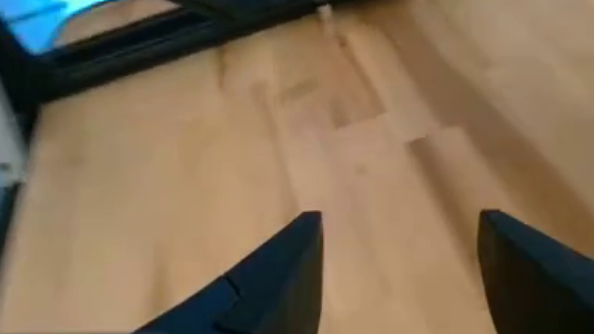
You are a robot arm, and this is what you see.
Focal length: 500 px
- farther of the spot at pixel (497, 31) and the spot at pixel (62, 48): The spot at pixel (62, 48).
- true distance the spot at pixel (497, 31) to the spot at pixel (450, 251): 231 mm.
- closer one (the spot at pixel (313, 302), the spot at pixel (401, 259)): The spot at pixel (313, 302).
